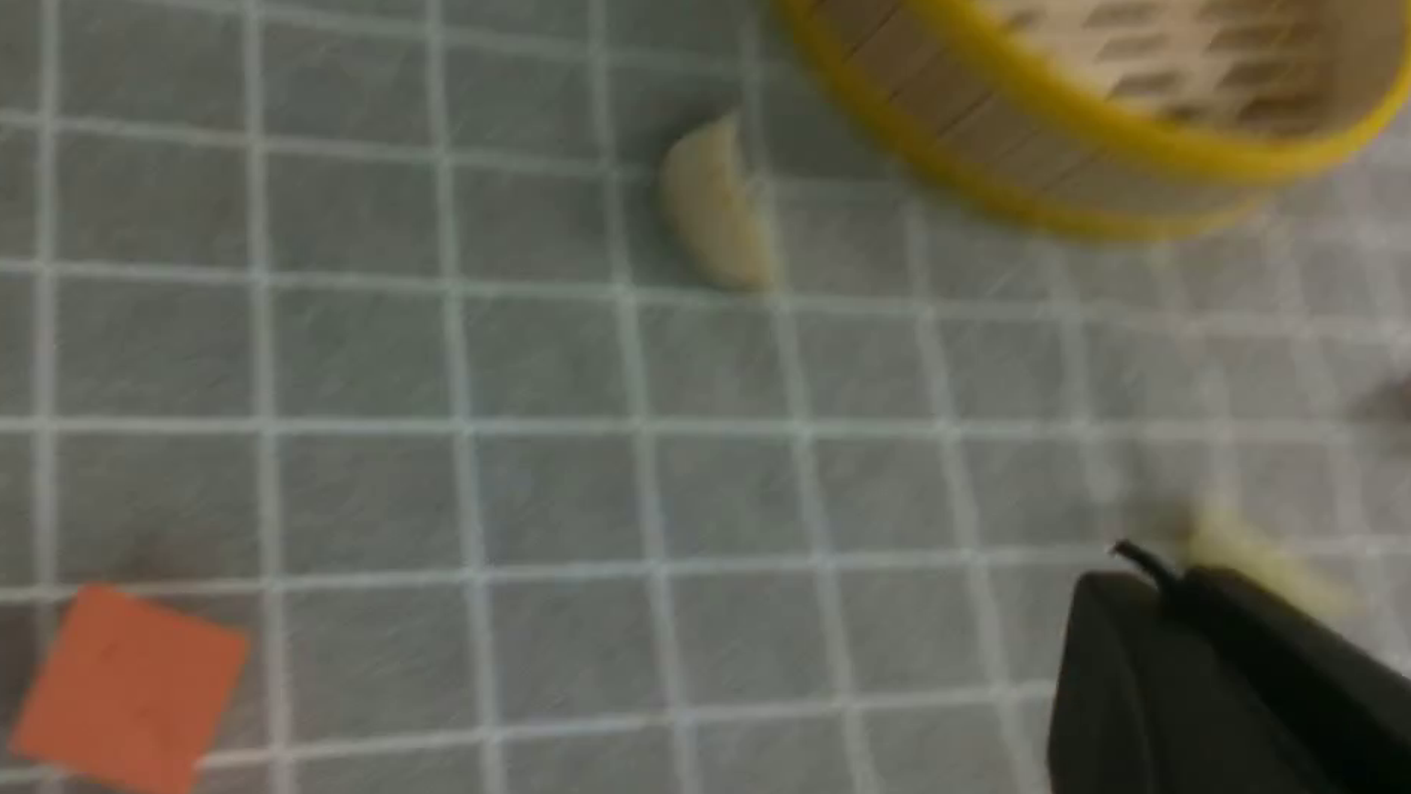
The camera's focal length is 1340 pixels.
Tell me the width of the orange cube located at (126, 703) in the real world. 35mm
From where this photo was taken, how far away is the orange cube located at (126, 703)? 268mm
